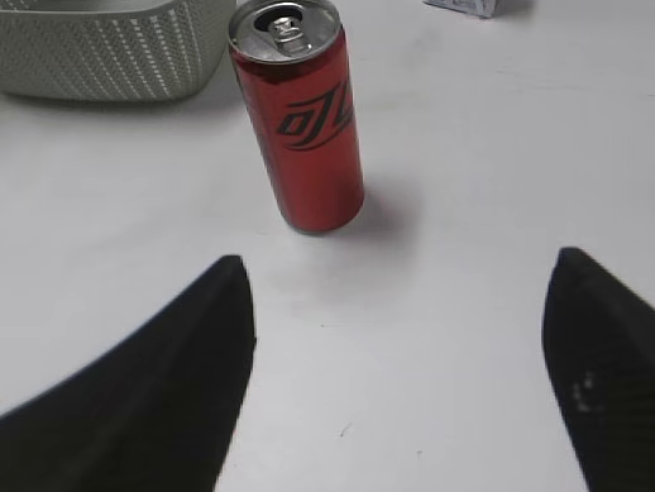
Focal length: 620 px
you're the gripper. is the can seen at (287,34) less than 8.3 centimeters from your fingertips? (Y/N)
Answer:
N
